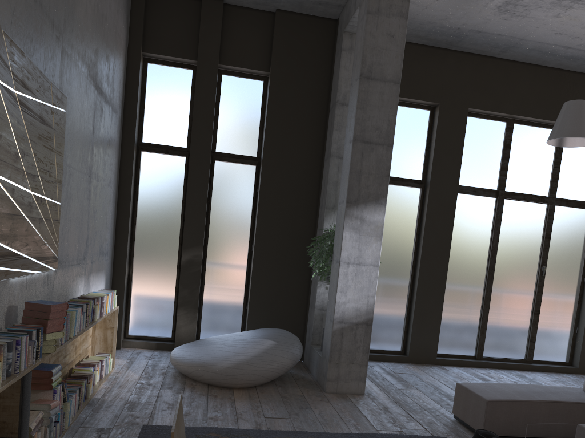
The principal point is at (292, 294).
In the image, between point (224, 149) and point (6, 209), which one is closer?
point (6, 209)

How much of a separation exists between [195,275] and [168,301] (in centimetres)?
69

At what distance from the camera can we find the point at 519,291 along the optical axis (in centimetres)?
883

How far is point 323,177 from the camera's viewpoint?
7.36m

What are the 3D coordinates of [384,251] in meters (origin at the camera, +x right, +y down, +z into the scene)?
(1.54, -0.72, 8.38)

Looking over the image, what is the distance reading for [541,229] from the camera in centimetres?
878

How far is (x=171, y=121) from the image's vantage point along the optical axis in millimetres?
7443

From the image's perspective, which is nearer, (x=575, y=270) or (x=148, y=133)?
(x=148, y=133)

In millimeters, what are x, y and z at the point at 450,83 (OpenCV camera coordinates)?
(2535, -3389, 8040)

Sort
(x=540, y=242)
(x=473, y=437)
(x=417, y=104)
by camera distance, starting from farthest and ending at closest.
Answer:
(x=540, y=242) > (x=417, y=104) > (x=473, y=437)

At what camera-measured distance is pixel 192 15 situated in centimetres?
715

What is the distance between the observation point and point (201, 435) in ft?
14.4

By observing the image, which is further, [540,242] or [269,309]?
[540,242]

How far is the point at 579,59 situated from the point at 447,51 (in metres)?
2.06

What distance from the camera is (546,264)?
8.80 metres

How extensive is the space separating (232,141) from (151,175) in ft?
4.30

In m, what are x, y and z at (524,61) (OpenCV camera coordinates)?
(3.78, -3.80, 8.16)

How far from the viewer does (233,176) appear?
7.67m

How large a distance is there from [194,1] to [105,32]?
206cm

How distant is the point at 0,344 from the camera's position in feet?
9.35

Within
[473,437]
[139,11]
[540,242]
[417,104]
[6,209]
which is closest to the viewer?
[6,209]

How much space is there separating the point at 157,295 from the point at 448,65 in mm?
5861

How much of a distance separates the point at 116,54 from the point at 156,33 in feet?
3.65
